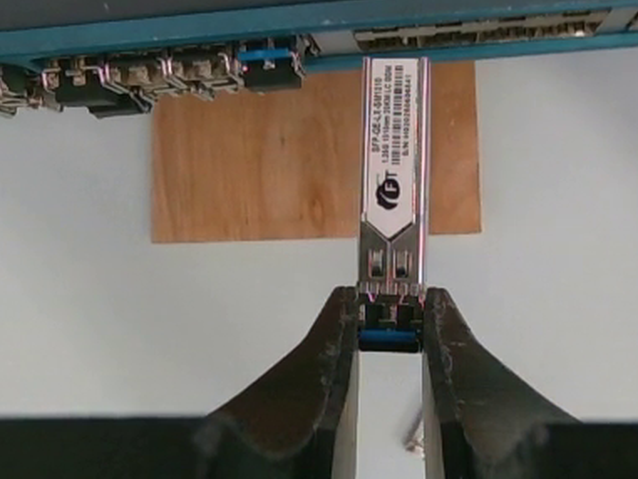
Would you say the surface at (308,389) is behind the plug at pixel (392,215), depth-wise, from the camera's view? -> No
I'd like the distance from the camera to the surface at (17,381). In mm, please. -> 482 millimetres
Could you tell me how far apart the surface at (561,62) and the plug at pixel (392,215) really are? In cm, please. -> 34.5 centimetres
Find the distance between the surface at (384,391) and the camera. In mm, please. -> 440 millimetres
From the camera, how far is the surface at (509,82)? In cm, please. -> 43.0 centimetres
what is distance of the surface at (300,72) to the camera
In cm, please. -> 14.5 centimetres
